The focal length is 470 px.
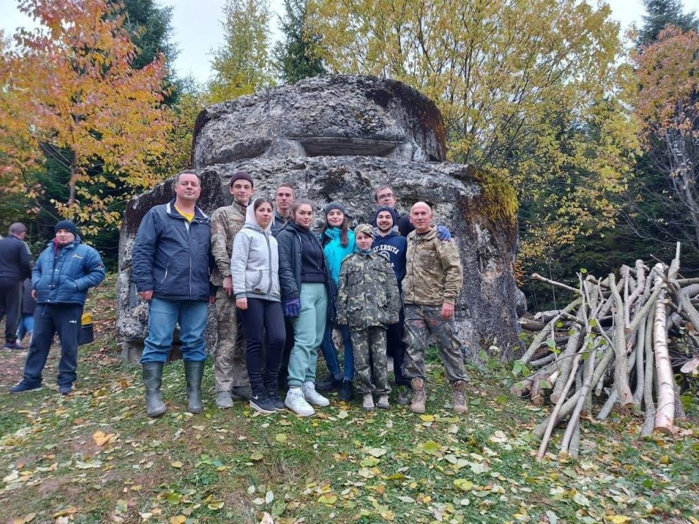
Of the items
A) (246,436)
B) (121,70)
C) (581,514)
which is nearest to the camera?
(581,514)

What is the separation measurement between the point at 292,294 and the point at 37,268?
299cm

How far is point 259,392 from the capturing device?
4.11 metres

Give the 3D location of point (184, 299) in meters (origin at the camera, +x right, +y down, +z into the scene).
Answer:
(-1.39, 0.32, 3.97)

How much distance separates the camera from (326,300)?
14.8 feet

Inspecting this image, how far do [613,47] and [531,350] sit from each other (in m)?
10.7

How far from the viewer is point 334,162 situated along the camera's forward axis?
6.10 metres

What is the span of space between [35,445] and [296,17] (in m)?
19.3

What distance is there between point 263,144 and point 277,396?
12.9 feet

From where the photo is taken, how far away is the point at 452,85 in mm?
12369

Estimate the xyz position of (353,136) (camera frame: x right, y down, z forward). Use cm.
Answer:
(6, -181, 680)

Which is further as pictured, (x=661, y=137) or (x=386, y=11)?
(x=661, y=137)

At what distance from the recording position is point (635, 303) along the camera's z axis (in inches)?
250

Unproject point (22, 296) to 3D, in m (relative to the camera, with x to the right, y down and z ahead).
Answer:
(-5.26, 0.56, 7.58)

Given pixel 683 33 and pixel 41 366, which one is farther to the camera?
pixel 683 33

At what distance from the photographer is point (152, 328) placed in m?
3.96

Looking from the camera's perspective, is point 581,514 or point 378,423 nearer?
point 581,514

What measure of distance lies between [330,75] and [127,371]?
16.6 feet

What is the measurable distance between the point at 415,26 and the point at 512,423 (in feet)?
38.5

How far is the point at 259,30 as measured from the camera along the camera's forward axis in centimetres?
1987

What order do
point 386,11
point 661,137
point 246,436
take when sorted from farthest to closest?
point 661,137 → point 386,11 → point 246,436

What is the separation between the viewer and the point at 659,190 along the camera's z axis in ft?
52.6

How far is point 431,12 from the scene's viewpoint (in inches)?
498
